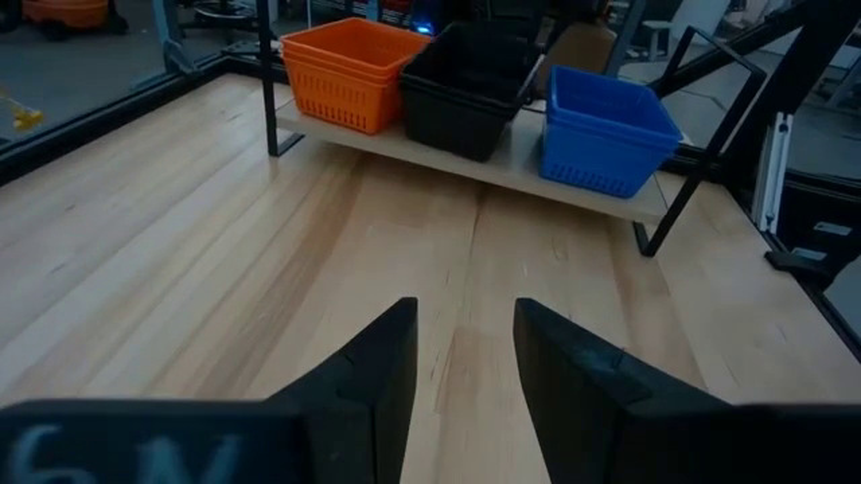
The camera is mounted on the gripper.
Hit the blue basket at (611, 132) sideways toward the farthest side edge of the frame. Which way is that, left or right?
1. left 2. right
1.
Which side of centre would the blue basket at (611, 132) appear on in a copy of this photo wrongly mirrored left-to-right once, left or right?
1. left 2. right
1.
